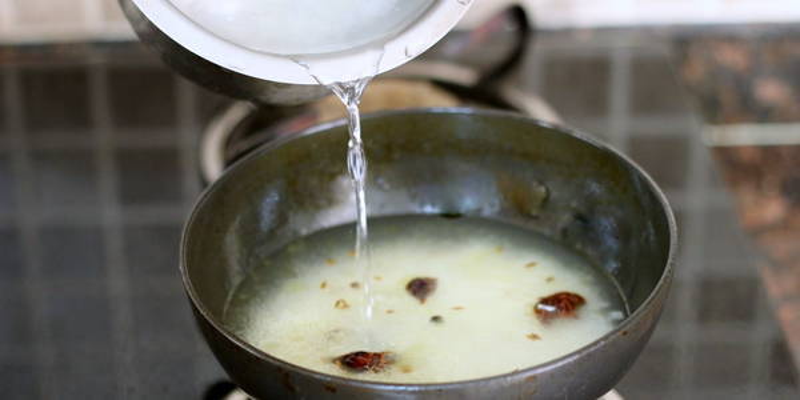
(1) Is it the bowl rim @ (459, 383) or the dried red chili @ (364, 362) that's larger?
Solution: The bowl rim is larger.
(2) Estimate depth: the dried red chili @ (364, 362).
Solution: Estimated at 80.4 centimetres.
